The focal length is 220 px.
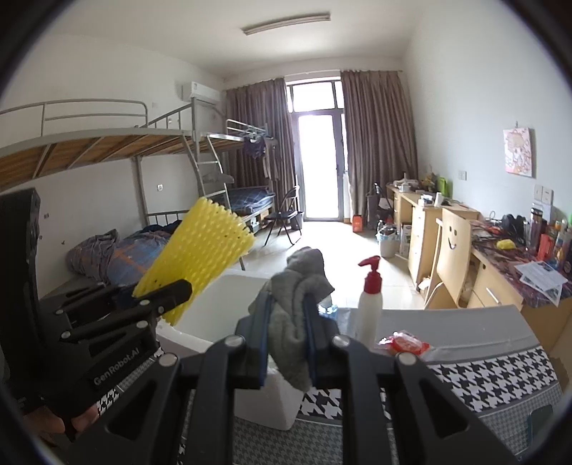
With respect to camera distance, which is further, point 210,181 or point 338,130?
point 338,130

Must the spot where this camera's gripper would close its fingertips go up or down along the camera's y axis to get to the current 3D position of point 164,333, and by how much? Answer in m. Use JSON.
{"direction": "down", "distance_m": 0.068}

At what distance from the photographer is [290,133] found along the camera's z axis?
3.388m

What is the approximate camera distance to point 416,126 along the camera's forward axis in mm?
2672

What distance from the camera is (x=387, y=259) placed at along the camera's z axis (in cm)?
232.2

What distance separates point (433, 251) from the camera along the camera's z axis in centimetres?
149.9

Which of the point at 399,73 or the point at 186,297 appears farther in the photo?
the point at 399,73

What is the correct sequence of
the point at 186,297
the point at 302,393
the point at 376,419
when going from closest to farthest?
the point at 376,419
the point at 186,297
the point at 302,393

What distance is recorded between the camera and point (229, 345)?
74mm

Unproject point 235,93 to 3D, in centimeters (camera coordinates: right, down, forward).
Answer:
(-96.9, -285.2, 337.3)

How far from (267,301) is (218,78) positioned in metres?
4.622

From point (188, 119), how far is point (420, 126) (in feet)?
11.454

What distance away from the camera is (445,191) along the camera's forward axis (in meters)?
1.906

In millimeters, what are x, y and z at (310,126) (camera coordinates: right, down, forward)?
(428, -2047, 3440)

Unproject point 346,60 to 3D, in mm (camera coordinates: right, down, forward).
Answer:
(1030, -3133, 2664)

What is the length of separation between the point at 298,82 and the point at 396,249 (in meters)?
3.235

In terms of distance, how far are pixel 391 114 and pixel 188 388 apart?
3.922 m

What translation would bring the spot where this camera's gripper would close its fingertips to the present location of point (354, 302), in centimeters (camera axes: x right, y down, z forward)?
(55.0, 43.9, 155.6)

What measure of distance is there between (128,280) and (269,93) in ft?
12.016

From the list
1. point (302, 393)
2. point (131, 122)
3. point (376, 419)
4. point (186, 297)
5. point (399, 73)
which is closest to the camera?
point (376, 419)

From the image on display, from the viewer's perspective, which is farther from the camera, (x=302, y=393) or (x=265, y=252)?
(x=265, y=252)

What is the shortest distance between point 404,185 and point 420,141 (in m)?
1.092

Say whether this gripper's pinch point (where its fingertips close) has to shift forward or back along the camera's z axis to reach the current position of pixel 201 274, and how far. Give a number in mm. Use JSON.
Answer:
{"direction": "forward", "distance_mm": 40}

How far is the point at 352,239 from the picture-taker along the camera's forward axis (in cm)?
301.2

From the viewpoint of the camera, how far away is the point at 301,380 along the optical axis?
0.305 feet

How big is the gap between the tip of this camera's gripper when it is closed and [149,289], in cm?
10.8

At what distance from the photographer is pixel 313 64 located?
284.4 cm
